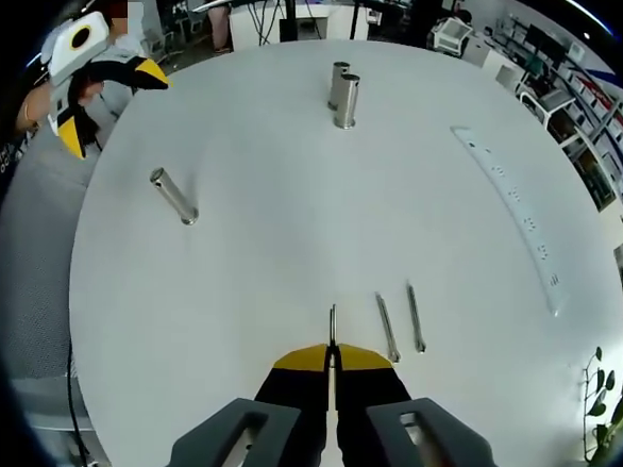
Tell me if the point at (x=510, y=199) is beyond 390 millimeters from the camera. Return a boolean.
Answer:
false
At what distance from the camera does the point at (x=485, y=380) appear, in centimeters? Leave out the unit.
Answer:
12.2
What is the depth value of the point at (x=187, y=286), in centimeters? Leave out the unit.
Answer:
16.2
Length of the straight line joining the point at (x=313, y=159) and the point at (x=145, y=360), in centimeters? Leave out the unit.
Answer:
24.9
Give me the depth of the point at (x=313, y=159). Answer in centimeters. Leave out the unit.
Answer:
22.0
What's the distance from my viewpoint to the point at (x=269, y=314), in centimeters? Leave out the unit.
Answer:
15.5
